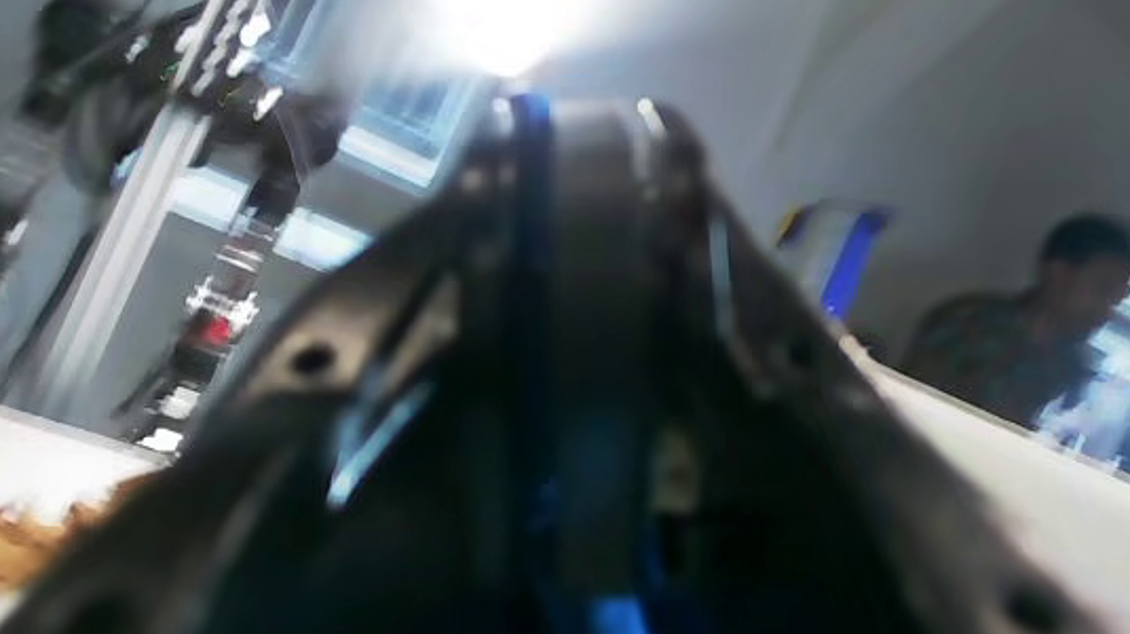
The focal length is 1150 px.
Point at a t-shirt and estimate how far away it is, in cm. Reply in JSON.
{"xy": [976, 353], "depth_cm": 233.3}
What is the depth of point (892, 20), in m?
2.998
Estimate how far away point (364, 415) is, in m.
0.083
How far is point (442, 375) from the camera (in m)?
0.092
